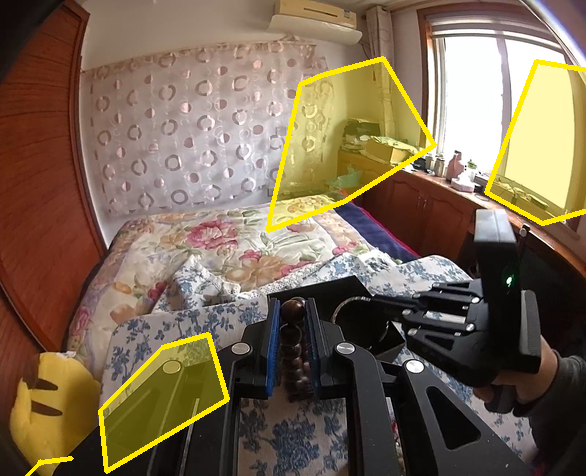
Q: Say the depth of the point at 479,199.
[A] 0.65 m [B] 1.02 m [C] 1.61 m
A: [B]
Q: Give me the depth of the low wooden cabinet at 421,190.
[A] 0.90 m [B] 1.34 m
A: [B]
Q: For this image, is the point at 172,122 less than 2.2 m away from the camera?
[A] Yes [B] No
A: [A]
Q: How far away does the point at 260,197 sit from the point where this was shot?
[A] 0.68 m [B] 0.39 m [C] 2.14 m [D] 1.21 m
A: [C]
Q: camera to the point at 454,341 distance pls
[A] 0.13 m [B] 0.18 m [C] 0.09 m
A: [A]
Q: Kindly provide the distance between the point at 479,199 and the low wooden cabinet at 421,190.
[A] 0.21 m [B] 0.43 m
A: [B]
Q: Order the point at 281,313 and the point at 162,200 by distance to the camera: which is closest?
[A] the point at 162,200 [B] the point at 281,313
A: [B]
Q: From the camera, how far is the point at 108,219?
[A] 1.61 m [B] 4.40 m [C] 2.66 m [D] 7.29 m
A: [A]
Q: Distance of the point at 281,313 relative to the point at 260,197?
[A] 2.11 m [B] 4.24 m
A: [A]
